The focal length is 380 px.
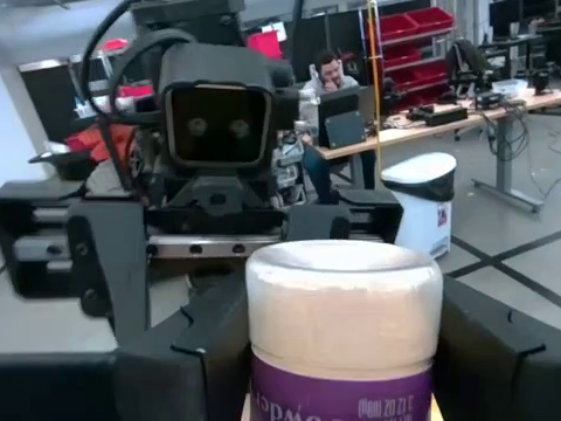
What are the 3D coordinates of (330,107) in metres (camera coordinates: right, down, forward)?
(0.299, -0.618, 2.259)

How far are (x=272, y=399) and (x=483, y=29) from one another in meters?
6.37

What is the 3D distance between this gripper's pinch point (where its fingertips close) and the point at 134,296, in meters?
0.07

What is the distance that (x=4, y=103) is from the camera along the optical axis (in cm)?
488.8

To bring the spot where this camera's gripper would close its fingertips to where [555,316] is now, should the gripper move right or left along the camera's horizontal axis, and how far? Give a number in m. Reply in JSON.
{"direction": "right", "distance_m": 1.319}

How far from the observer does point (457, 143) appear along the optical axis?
433.8 cm

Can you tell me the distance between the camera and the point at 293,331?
7.6 cm

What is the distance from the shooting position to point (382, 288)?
0.233 feet

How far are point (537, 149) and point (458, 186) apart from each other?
46.02 inches

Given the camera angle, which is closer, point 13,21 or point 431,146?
point 431,146

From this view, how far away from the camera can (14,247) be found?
0.16 meters

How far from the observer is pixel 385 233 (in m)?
0.19

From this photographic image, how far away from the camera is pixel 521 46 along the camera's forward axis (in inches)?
183.40

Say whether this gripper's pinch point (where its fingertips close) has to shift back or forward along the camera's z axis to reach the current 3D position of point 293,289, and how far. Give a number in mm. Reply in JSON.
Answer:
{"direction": "back", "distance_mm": 33}

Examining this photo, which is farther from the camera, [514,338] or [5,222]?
[5,222]

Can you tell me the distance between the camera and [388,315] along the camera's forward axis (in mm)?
71

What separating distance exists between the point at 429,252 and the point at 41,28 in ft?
17.52

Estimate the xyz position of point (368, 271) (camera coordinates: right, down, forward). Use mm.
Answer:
(18, 12, 75)

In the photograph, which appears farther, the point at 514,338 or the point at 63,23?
the point at 63,23

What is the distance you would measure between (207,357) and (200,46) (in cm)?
14.9

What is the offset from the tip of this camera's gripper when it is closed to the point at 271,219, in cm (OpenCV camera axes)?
(-1.8, -1.5, 7.0)

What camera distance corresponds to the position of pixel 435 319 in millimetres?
76

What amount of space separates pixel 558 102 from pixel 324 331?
10.132ft

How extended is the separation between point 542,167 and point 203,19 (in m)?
3.94

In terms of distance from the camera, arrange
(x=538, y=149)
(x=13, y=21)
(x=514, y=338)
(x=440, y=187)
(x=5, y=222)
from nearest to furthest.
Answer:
(x=514, y=338) < (x=5, y=222) < (x=440, y=187) < (x=538, y=149) < (x=13, y=21)

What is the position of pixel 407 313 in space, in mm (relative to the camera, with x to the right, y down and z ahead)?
(24, 20, 71)

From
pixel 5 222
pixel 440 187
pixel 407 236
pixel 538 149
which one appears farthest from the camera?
pixel 538 149
